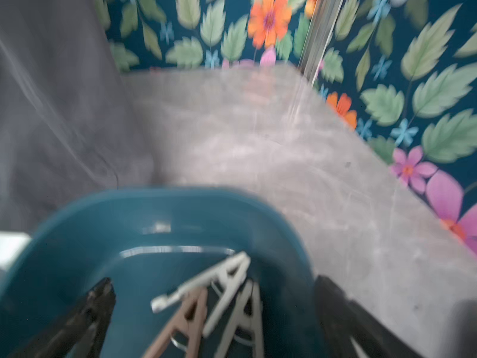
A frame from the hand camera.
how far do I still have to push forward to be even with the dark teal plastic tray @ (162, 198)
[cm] About 6 cm.
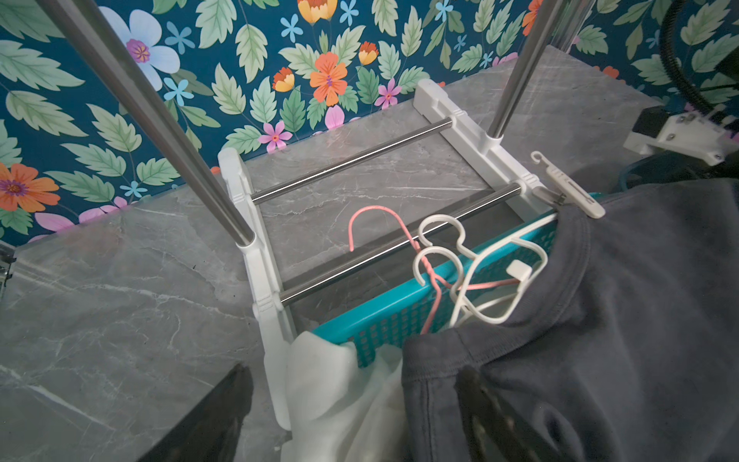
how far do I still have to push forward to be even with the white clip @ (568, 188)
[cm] About 16 cm.
